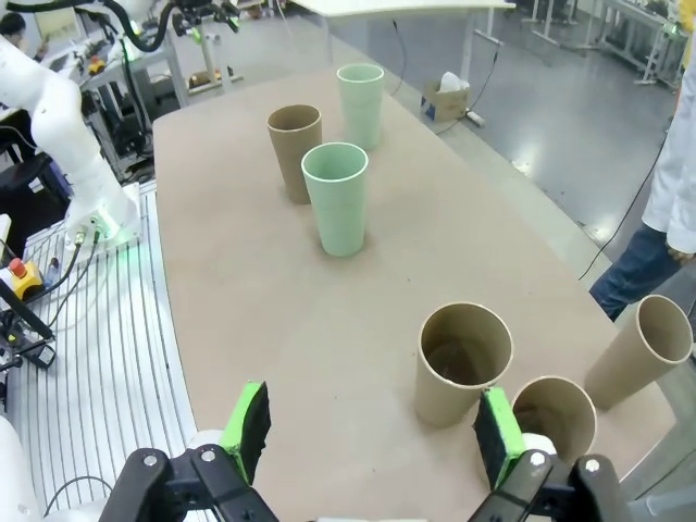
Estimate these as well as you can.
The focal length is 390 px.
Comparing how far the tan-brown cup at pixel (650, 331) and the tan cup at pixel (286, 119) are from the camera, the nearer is the tan-brown cup.
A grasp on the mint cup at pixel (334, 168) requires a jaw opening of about 7 centimetres.
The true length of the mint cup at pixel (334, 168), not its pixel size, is 17 centimetres.
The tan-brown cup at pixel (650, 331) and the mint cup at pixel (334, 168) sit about 48 centimetres from each other.
